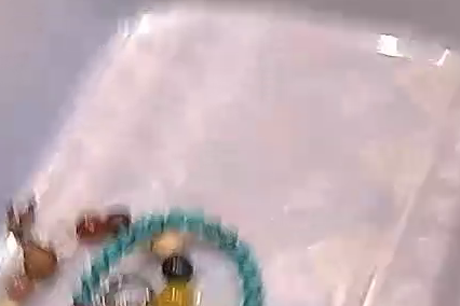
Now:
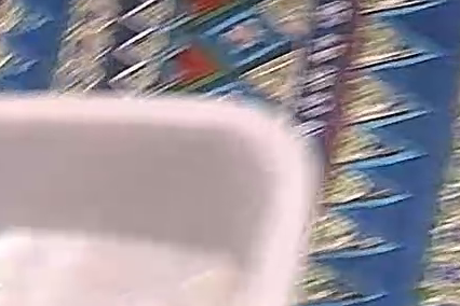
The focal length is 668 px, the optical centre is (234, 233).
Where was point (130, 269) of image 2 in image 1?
[334, 53]
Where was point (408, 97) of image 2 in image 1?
out of view
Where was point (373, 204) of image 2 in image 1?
out of view
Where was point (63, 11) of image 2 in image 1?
out of view
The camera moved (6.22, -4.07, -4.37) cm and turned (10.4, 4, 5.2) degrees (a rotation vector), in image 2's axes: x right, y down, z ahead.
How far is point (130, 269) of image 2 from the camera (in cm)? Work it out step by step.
In image 1: (334, 53)
Lens distortion: too large to triangulate
Estimated depth ≈ 29.3 cm
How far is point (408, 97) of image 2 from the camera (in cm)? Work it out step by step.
In image 1: out of view, so can't triangulate
Estimated depth ≈ 29.4 cm
